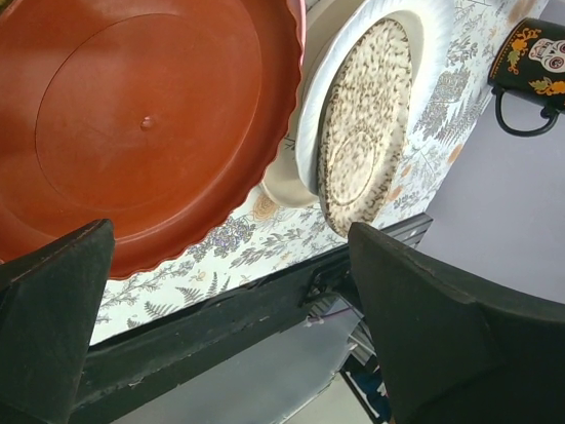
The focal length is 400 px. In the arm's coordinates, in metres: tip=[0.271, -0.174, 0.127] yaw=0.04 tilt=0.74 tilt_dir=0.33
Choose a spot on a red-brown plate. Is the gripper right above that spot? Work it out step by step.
Red-brown plate: at (124, 95)
Where the gripper would land: (125, 141)
Gap right in the picture ≈ 0.003 m
Gap up in the picture ≈ 0.024 m
Picture right, in the arm's axes = (cos(yaw), sin(yaw)) = (cos(0.04), sin(0.04)) = (0.999, 0.040)
Picture up, in the arm's axes = (-sin(yaw), cos(yaw)) = (-0.040, 0.999)
Move = gap right * picture right + gap up * picture up = 0.003 * (0.999, 0.040) + 0.024 * (-0.040, 0.999) = (0.002, 0.024) m
New position = tip + move = (0.271, -0.174) + (0.002, 0.024) = (0.273, -0.150) m
Length of the move = sqrt(0.002^2 + 0.024^2) = 0.024 m
Lined up (within 0.02 m)? 0.024 >= 0.02, so no
